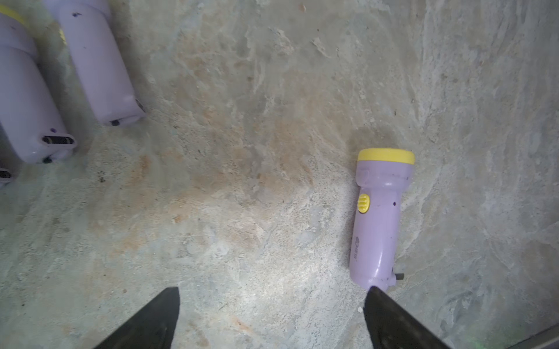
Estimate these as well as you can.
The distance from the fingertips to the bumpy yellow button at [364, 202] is 13.1 cm.
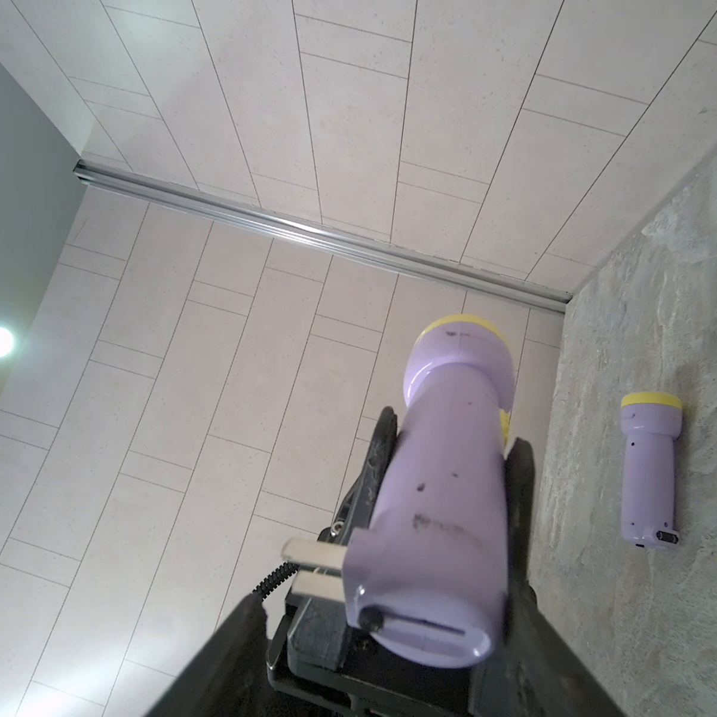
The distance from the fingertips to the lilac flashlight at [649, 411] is 35.1 cm.
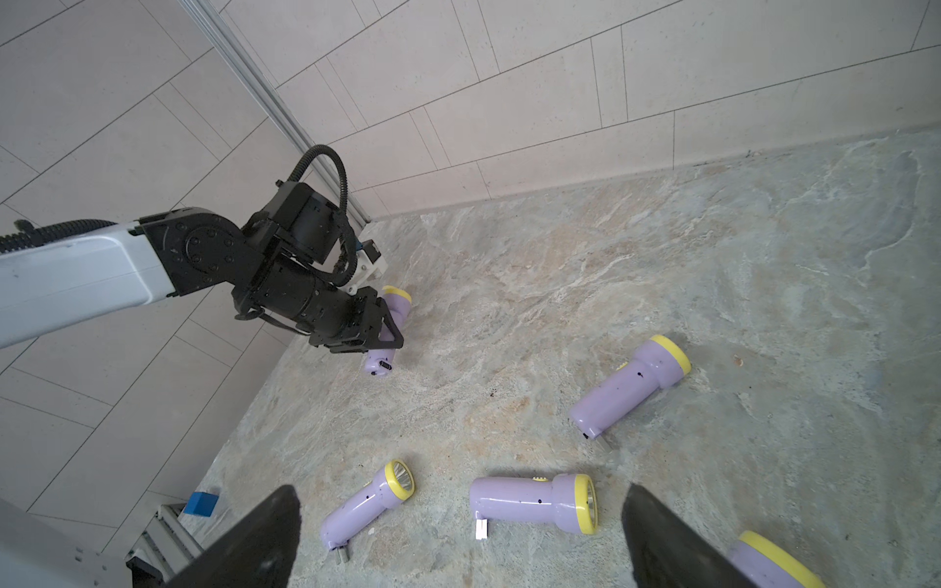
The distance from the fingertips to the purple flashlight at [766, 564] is 27.0 cm.
